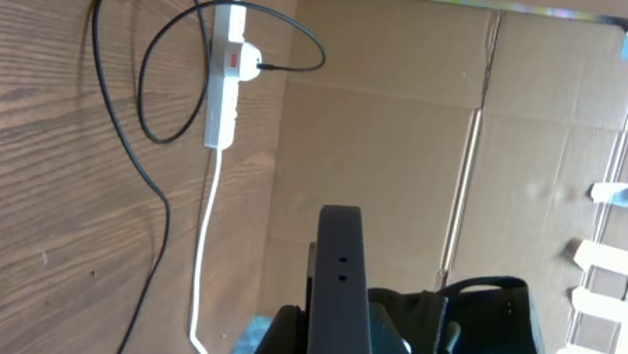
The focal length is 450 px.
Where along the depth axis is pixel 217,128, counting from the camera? Estimated at 63.7 cm.
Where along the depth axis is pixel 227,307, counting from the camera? Estimated at 90.3 cm.
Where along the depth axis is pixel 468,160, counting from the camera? Estimated at 101.0 cm.
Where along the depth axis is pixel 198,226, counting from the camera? Estimated at 68.3 cm.
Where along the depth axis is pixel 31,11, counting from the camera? Estimated at 31.3 cm.
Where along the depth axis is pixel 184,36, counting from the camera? Estimated at 53.8 cm.
